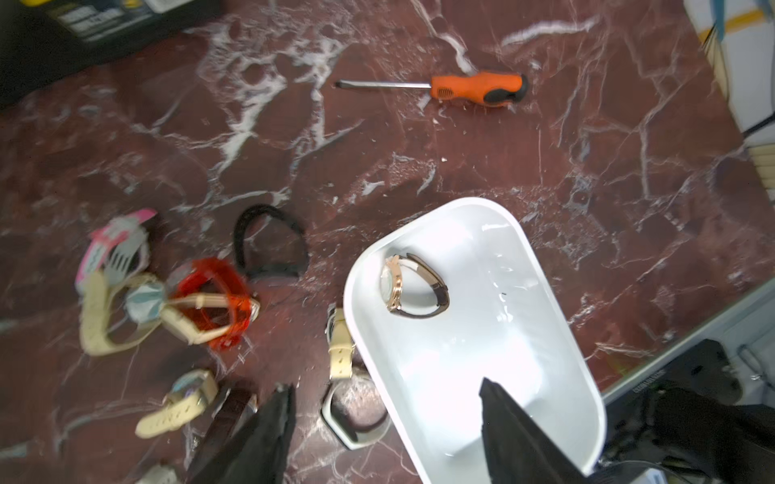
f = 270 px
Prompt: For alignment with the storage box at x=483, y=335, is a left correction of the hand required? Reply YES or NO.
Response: NO

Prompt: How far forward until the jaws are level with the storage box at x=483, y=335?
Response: 150 mm

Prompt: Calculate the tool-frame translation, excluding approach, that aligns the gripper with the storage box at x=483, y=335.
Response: right 102 mm and down 125 mm

